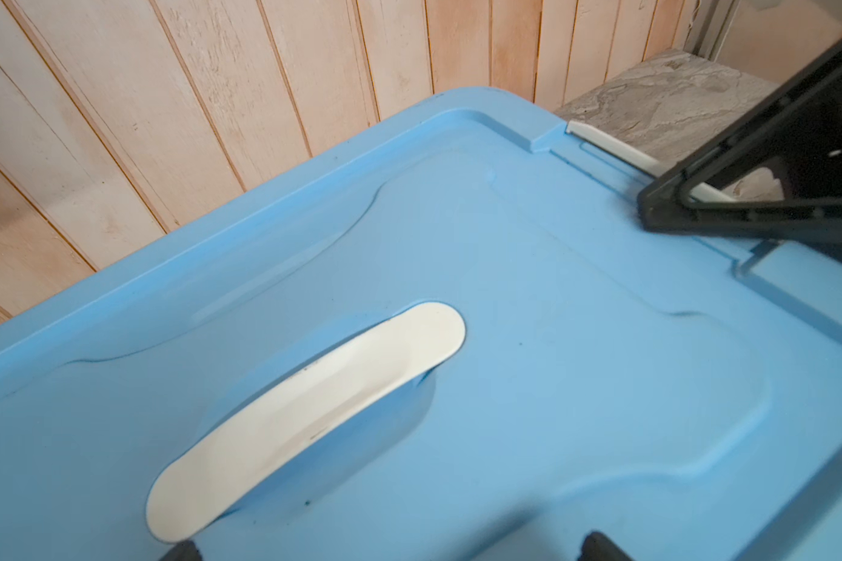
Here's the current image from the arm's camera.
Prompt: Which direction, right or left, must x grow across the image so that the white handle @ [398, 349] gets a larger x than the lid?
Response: left

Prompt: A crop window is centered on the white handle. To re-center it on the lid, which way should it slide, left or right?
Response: right

